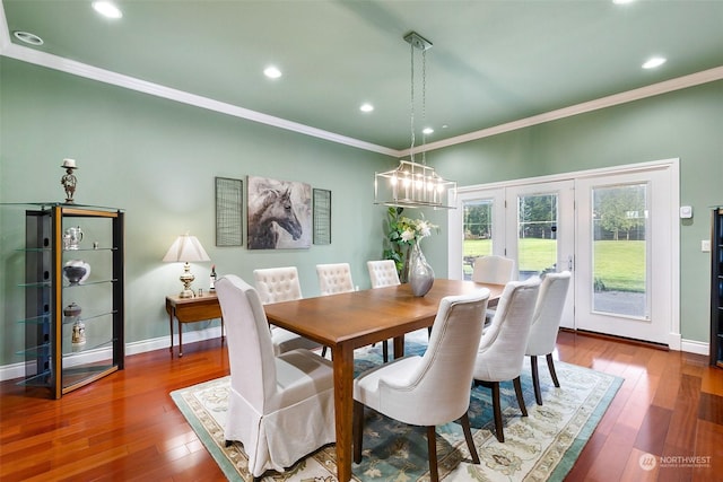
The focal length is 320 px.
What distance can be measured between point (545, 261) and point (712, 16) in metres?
2.88

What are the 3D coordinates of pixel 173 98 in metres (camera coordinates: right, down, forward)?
(-2.15, -1.63, 3.67)

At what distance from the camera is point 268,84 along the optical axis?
138 inches

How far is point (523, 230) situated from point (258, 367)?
4.30 metres

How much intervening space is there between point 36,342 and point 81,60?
104 inches

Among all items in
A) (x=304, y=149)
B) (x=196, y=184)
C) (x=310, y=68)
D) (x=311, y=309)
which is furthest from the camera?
(x=304, y=149)

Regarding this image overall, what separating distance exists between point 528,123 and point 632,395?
11.7ft

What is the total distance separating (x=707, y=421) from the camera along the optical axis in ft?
7.15

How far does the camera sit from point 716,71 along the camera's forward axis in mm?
3248

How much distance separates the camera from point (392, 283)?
12.8 feet

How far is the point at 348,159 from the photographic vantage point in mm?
5469

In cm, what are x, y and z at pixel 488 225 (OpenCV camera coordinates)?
(202, -25, 512)

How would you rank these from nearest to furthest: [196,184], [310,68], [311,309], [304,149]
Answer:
[311,309] < [310,68] < [196,184] < [304,149]

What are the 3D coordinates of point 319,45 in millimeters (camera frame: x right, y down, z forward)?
(-372, -1715, 2820)

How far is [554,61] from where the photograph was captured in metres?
3.07

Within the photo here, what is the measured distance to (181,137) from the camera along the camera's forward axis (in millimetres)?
3740

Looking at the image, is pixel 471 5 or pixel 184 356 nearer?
pixel 471 5

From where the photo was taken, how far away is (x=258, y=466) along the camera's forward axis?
5.38ft

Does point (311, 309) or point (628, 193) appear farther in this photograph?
point (628, 193)

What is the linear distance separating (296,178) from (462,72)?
260 cm

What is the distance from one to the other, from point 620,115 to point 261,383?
482 cm

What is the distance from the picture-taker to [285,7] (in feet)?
7.73

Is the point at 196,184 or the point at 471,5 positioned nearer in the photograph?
the point at 471,5
